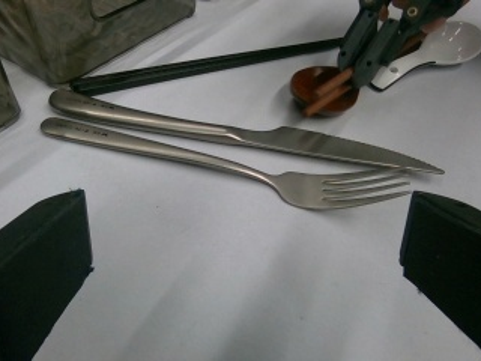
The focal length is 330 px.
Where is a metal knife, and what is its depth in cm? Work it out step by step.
Position in the image: (286, 139)
Edges: (49, 101), (429, 164)
Span in the image = √((429 − 49)² + (164 − 101)²) = 385 px
Physical span ≈ 22.4 cm
Distance = focal length × physical span ÷ span in the image = 330 × 22.4 ÷ 385 = 19.2 cm
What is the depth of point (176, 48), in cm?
24.5
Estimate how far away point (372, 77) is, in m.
0.207
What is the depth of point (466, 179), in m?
0.198
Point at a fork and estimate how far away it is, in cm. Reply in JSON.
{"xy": [310, 191], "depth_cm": 17.4}
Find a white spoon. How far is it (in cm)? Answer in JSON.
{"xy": [451, 45], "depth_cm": 27.4}
